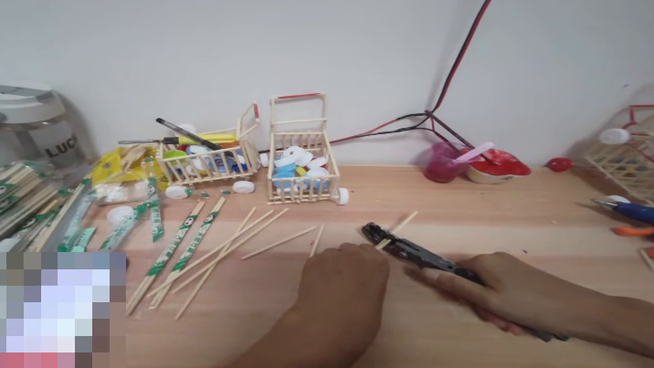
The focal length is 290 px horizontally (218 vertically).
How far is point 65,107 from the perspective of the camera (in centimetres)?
35.2

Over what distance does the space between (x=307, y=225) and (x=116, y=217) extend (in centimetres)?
25.7

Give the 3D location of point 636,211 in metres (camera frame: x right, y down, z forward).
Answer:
(0.403, 0.044, 0.459)

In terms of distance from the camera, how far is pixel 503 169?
529 mm

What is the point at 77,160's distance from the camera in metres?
0.402

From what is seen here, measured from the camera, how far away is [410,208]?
0.458m

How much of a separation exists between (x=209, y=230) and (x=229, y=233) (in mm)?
28

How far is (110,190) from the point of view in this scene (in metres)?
0.377

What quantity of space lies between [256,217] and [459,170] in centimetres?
34.1

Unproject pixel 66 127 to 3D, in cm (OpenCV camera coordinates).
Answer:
(-37.7, -10.5, 35.9)

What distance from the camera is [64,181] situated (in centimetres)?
36.8

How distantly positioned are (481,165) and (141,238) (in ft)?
1.764

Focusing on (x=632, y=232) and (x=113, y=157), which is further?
(x=632, y=232)

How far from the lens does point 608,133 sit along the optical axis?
0.504 metres

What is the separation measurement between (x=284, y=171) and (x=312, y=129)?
10.5 centimetres

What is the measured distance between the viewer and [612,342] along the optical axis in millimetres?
249

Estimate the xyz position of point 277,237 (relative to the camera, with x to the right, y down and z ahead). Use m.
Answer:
(-0.065, 0.089, 0.377)

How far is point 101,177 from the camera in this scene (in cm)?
38.2

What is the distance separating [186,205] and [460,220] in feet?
1.273
